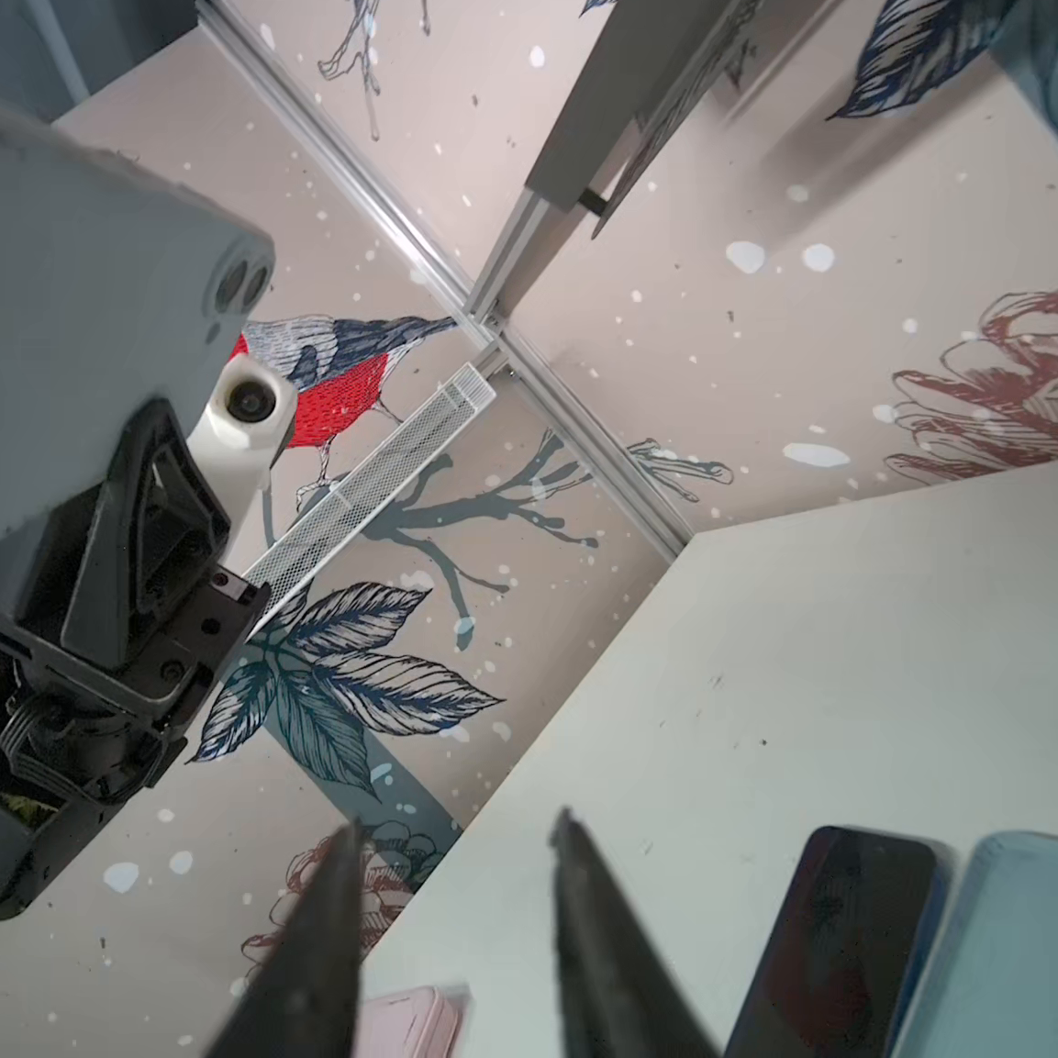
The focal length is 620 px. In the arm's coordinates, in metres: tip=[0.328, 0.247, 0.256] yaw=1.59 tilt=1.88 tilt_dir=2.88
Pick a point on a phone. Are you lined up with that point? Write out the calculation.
Phone: pixel (850, 941)
Going straight down, the gripper lands: below the picture
Offset right in the picture: about 0.039 m
Offset up in the picture: about 0.193 m
Picture right, in the arm's axes = (cos(yaw), sin(yaw)) = (cos(1.59), sin(1.59)) = (-0.019, 1.000)
Picture up, in the arm's axes = (-sin(yaw), cos(yaw)) = (-1.000, -0.019)
Move = offset right * picture right + offset up * picture up = 0.039 * (-0.019, 1.000) + 0.193 * (-1.000, -0.019) = (-0.194, 0.035) m
Target = tip + move = (0.328, 0.247) + (-0.194, 0.035) = (0.134, 0.282) m
Length of the move = sqrt((-0.194)^2 + 0.035^2) = 0.197 m
Lined up (within 0.02 m)? 0.197 >= 0.02, so no
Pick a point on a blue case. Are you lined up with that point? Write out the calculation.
Blue case: pixel (1052, 975)
Going straight down, the gripper lands: below the picture
Offset right in the picture: about 0.088 m
Offset up in the picture: about 0.137 m
Picture right, in the arm's axes = (cos(yaw), sin(yaw)) = (cos(1.59), sin(1.59)) = (-0.019, 1.000)
Picture up, in the arm's axes = (-sin(yaw), cos(yaw)) = (-1.000, -0.019)
Move = offset right * picture right + offset up * picture up = 0.088 * (-0.019, 1.000) + 0.137 * (-1.000, -0.019) = (-0.139, 0.085) m
Target = tip + move = (0.328, 0.247) + (-0.139, 0.085) = (0.189, 0.332) m
Length of the move = sqrt((-0.139)^2 + 0.085^2) = 0.163 m
Lined up (within 0.02 m)? 0.163 >= 0.02, so no
